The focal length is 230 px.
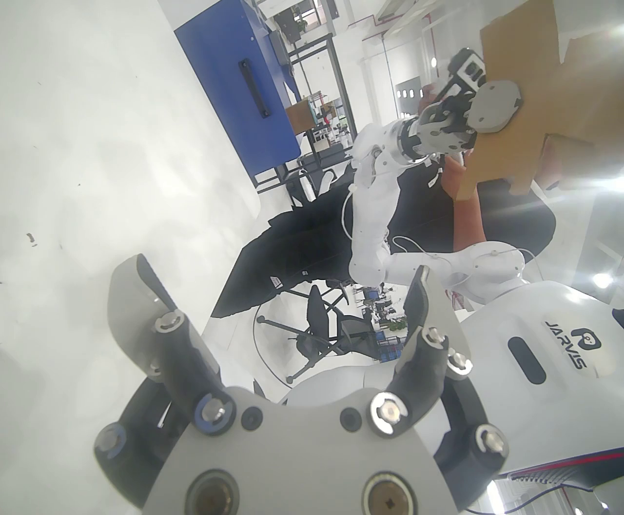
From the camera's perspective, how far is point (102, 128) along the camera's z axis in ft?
0.881

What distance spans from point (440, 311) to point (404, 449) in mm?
56

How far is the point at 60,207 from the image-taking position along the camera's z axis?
20.6 centimetres

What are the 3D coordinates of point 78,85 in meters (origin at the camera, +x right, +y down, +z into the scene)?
(-0.265, -0.204, 0.247)

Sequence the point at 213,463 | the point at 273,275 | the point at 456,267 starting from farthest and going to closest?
the point at 273,275
the point at 456,267
the point at 213,463

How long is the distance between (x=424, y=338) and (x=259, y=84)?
0.723 meters

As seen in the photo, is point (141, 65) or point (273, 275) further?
point (273, 275)

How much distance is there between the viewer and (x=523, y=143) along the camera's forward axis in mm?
215

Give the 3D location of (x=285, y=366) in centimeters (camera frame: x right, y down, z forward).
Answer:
(-14.7, 91.8, 196.4)

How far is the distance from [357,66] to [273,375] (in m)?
7.357

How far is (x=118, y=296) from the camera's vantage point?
0.076 metres

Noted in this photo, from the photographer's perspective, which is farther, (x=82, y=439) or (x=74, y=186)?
(x=74, y=186)

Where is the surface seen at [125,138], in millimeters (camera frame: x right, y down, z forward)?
(-237, -160, 298)

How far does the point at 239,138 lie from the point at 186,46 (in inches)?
9.51

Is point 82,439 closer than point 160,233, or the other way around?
point 82,439

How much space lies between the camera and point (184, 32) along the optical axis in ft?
1.735

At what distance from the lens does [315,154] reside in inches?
74.84

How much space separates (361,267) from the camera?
2.166 ft

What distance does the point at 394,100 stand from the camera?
6.025 m

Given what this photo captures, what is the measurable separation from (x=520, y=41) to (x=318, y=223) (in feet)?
2.299

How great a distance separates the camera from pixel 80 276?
20.8 cm

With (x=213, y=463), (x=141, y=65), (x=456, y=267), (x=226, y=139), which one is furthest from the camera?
(x=226, y=139)

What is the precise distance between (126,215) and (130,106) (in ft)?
0.588
